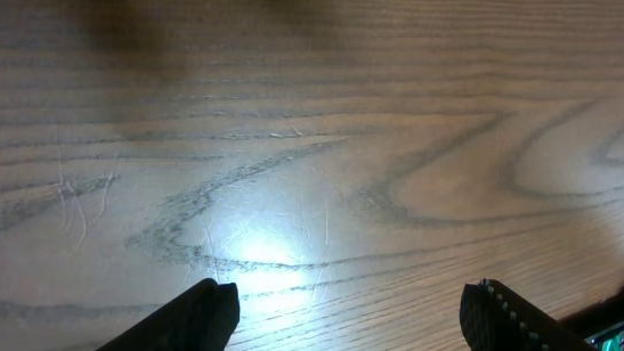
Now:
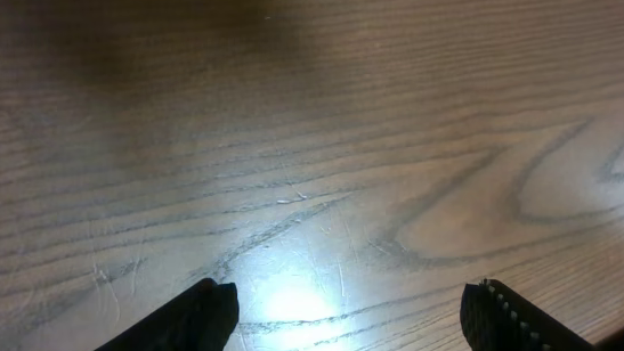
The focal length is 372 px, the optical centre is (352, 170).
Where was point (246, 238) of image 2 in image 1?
[233, 169]
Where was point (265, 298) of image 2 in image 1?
[245, 235]
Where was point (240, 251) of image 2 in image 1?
[224, 182]
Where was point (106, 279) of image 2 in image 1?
[73, 193]
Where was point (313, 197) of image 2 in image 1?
[308, 135]
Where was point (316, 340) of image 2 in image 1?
[292, 285]
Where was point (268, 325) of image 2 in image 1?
[245, 264]
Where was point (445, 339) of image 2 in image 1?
[420, 299]
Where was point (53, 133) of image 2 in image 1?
[18, 14]
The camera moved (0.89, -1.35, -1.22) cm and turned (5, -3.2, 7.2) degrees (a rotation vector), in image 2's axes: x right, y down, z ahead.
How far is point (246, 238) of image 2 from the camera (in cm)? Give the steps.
Match in image 1: (233, 169)
Lens distortion: small
With the camera's turn undone = (233, 169) rotated by (-5, 3.2, -7.2) degrees = (258, 215)
Parallax in y = 215 - 238 = -23 px
Pixels from centre = 215 - 170 = 45 px
Depth = (focal length * move down - pixels from centre * move ahead) / parallax = (372 * (-1.35) - 45 * (-1.22)) / (-23) = (-502.2 - (-54.9)) / (-23) = -447.3 / (-23) = 19.4 cm
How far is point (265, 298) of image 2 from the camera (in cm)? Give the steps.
Match in image 1: (245, 235)
Lens distortion: small
With the camera's turn undone = (245, 235) rotated by (-5, 3.2, -7.2) degrees = (276, 280)
Parallax in y = 280 - 298 = -18 px
Pixels from centre = 280 - 170 = 110 px
Depth = (focal length * move down - pixels from centre * move ahead) / parallax = (372 * (-1.35) - 110 * (-1.22)) / (-18) = (-502.2 - (-134.2)) / (-18) = -368 / (-18) = 20.4 cm
